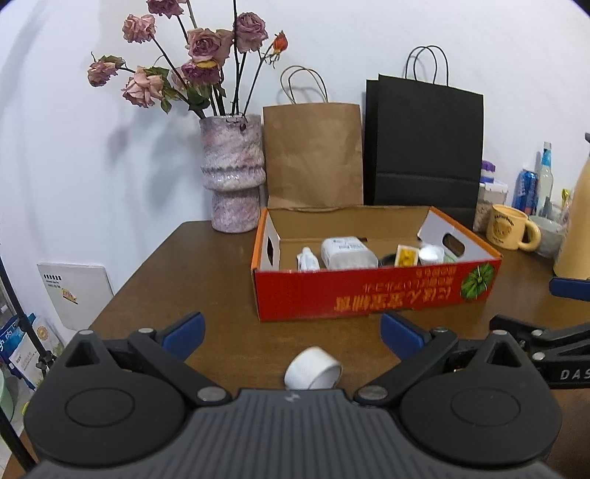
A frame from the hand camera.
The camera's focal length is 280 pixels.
> Please compute the straight-line distance between the surface at (x=250, y=188) and the surface at (x=379, y=166). Use cm.
26.3
> Please compute the straight-line distance between the surface at (x=200, y=61) and the surface at (x=362, y=234). Use cm.
42.2
> Please compute the straight-line distance between the surface at (x=222, y=300) and the surface at (x=301, y=313). Use cm.
11.4
